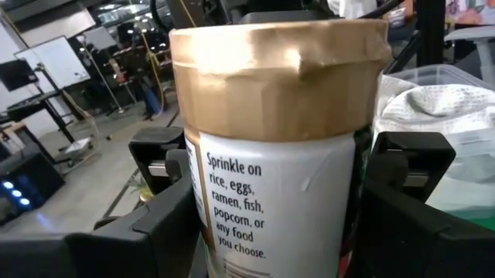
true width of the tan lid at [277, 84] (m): 0.026
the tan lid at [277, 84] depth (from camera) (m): 0.055
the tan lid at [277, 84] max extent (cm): 5.2
